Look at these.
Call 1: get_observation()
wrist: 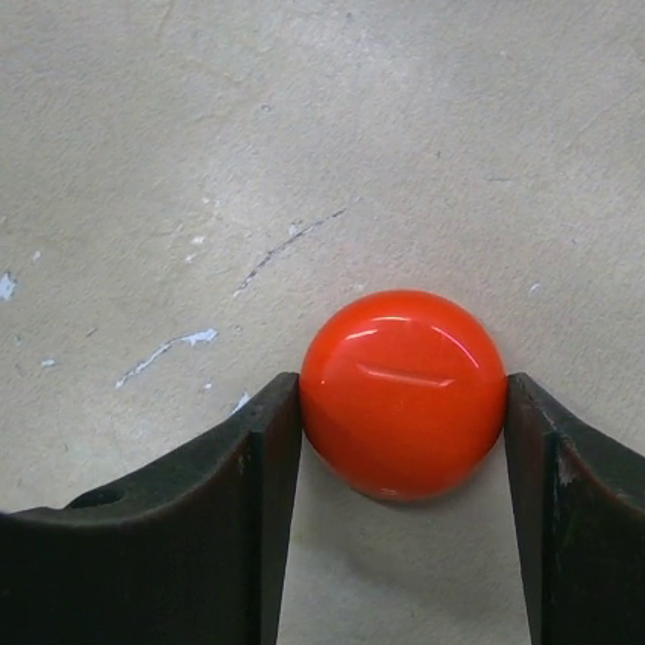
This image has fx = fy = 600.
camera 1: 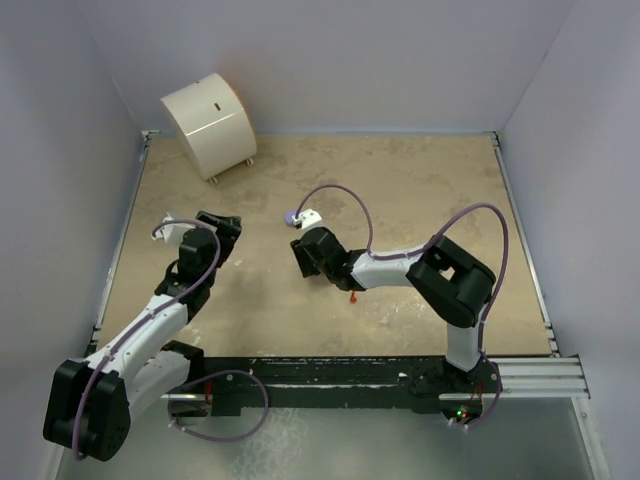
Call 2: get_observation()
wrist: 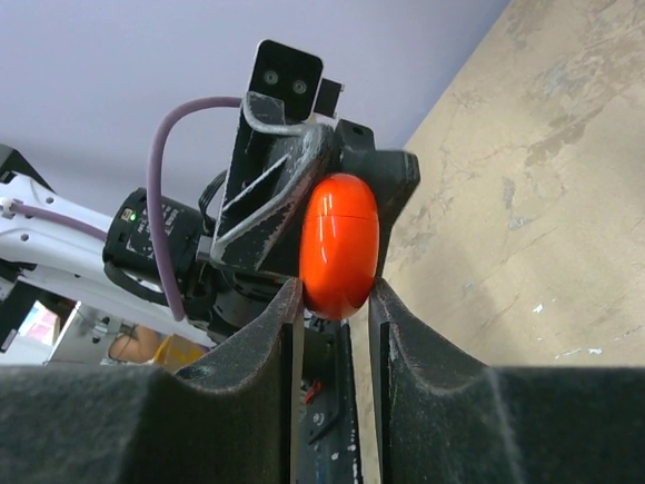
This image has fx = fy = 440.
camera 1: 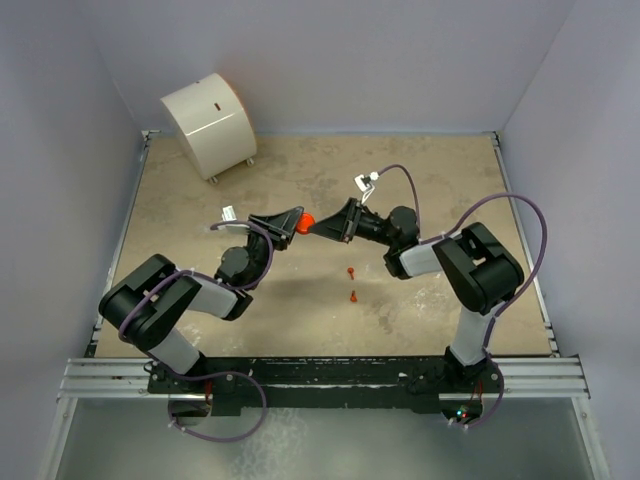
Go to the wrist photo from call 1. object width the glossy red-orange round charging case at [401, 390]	2 inches
